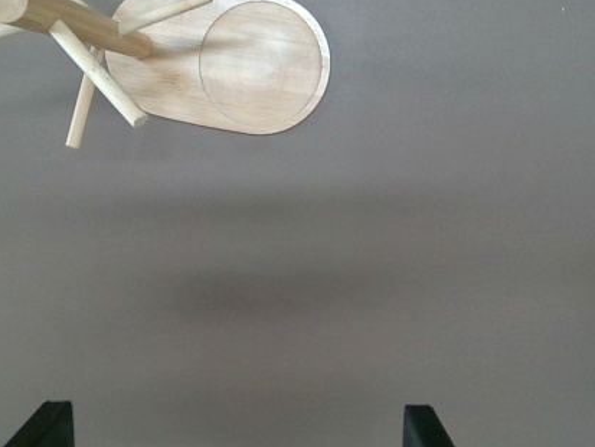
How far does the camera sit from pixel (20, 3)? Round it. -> 25 centimetres
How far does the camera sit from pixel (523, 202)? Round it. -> 58 centimetres
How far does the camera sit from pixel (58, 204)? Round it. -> 56 centimetres
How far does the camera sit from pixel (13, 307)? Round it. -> 59 centimetres
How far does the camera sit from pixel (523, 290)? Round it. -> 61 centimetres
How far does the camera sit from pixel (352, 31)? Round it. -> 54 centimetres
